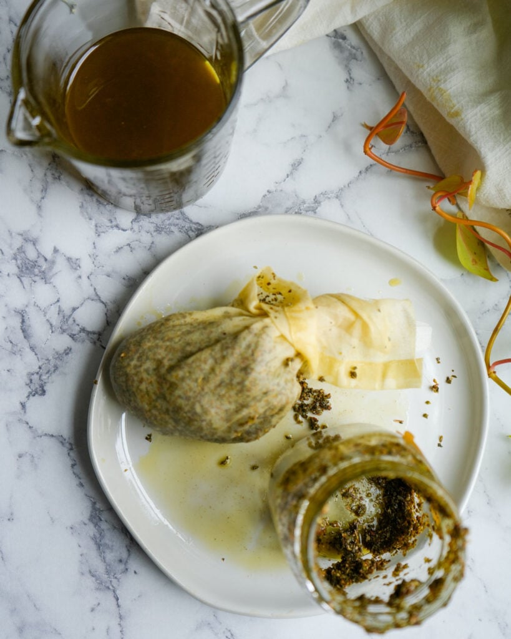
1. Do you know how wide the white ceramic plate is, in millimeters?
approximately 205 mm
2. How wide is the golden oil in measuring cup, for grasping purposes, in millimeters?
approximately 76 mm
3. what is distance of the green leaf at pixel (472, 252) to the camera
Give it in millimeters.
approximately 533 mm
4. How wide does the hand have to open to take the glass jar, in millimeters?
approximately 81 mm
5. Depth to the golden oil in measuring cup, please. Give it in millimeters.
approximately 478 mm
6. Length of the straight line joining the measuring cup spout at pixel (25, 123) and the white ceramic plate at pixel (315, 273), in millimeters?
approximately 170 mm
